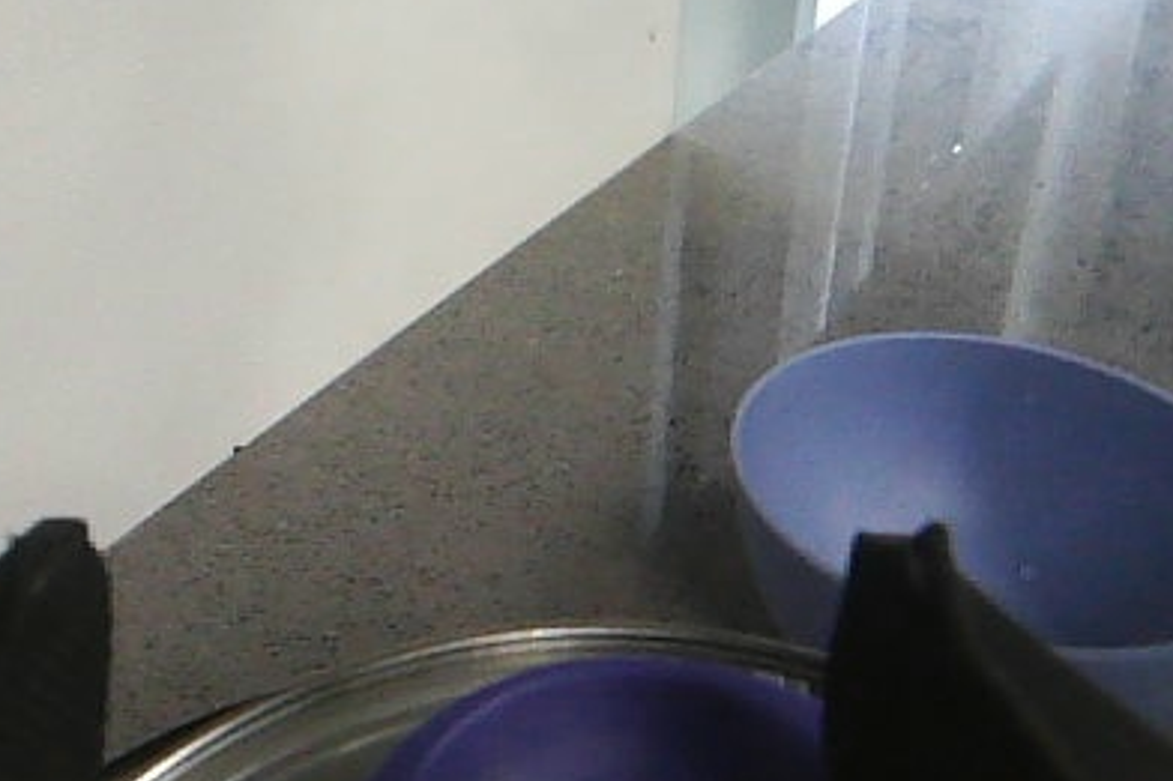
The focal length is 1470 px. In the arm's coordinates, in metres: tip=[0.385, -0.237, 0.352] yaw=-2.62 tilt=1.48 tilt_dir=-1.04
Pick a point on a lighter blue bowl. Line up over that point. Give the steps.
Lighter blue bowl: at (1114, 516)
Where the gripper would land: below the image
Offset right in the image ≈ 0.201 m
Offset up in the image ≈ 0.280 m
Image right, in the arm's axes = (cos(yaw), sin(yaw)) = (cos(-2.62), sin(-2.62)) = (-0.867, -0.498)
Image up, in the arm's axes = (-sin(yaw), cos(yaw)) = (0.498, -0.867)
Move = offset right · image right + offset up · image up = 0.201 · (-0.867, -0.498) + 0.280 · (0.498, -0.867) = (-0.035, -0.343) m
Goal = tip + move = (0.385, -0.237) + (-0.035, -0.343) = (0.350, -0.580) m
Distance to move = √((-0.035)² + (-0.343)²) = 0.345 m
Already lined up (within 0.02 m)? 0.345 ≥ 0.02, so no
